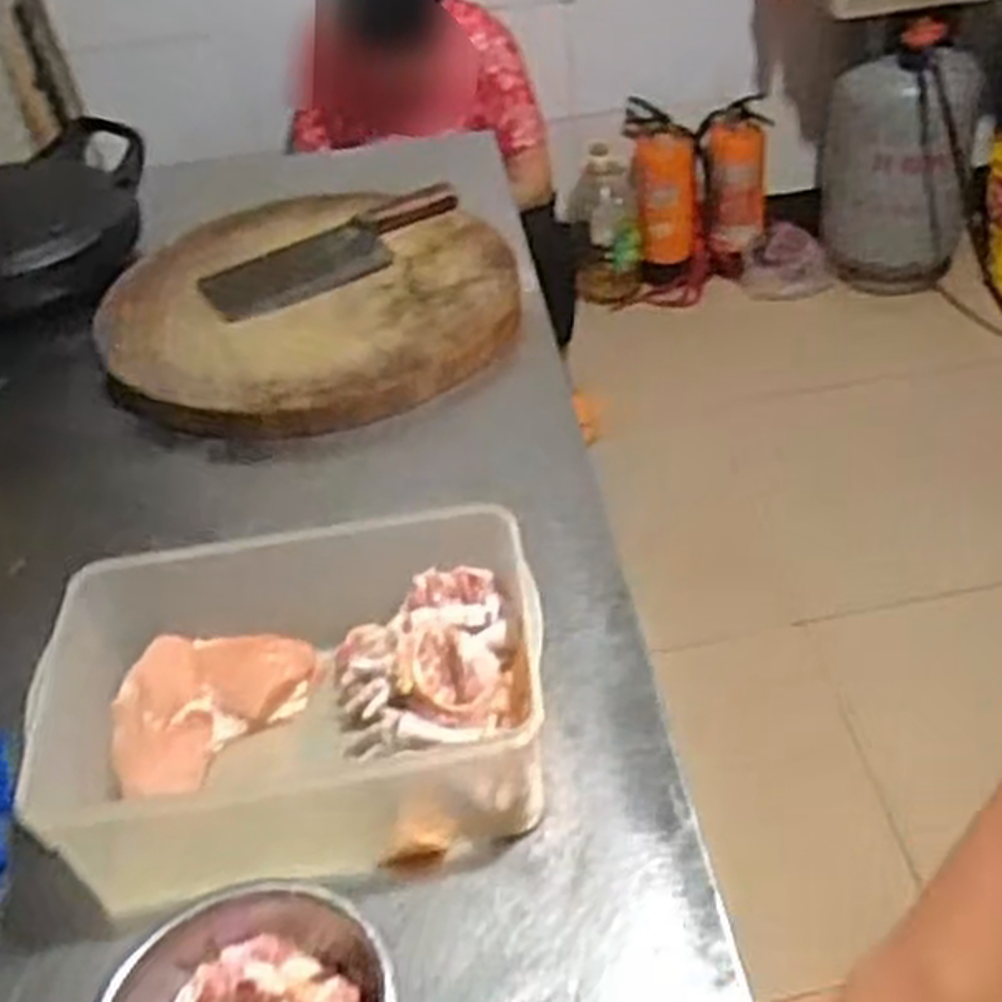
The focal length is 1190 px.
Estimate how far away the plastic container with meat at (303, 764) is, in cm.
80.1
